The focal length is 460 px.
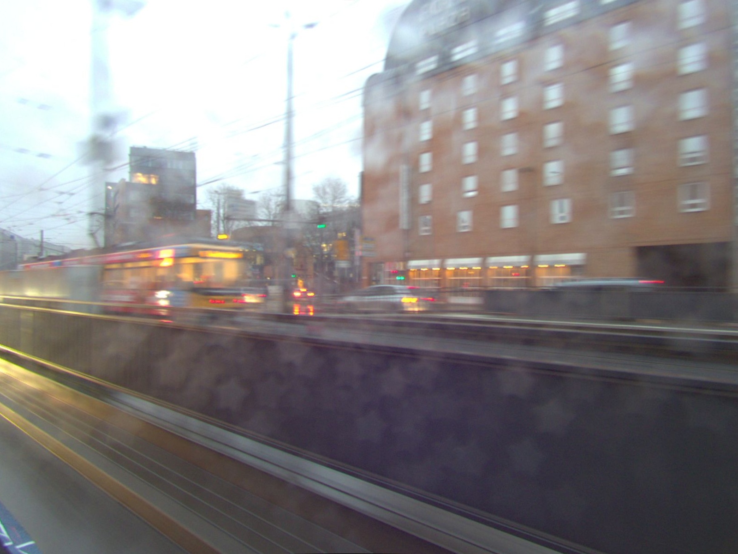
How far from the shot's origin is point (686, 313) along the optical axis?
1225 centimetres

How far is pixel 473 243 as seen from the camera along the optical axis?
1495 inches

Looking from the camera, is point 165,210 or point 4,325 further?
point 165,210

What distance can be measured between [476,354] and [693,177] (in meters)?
26.4

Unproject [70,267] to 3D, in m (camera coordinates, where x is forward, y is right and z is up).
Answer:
(25.54, -16.95, 0.55)

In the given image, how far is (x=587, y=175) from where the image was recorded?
106 ft

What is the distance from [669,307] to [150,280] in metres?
18.2

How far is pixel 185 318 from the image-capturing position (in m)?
16.8

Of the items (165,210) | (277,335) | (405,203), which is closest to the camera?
(277,335)

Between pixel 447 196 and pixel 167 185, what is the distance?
52951 millimetres

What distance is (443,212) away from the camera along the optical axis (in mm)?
39839

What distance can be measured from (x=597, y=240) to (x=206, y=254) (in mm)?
26367

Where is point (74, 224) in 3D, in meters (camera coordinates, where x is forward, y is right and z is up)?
(29.35, -19.24, 3.36)

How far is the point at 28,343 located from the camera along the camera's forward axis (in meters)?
6.52

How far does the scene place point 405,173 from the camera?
10.4ft

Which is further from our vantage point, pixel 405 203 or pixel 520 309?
pixel 405 203

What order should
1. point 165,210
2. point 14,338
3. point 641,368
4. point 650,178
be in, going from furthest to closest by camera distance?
point 165,210
point 650,178
point 641,368
point 14,338

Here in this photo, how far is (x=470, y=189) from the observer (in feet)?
126

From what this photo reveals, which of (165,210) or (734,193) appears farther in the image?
(165,210)

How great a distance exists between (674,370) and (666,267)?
33.5 metres

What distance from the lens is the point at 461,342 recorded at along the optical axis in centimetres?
1197

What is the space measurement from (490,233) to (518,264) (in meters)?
3.46

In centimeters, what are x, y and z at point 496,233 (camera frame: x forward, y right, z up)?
(3665, 1005, 331)
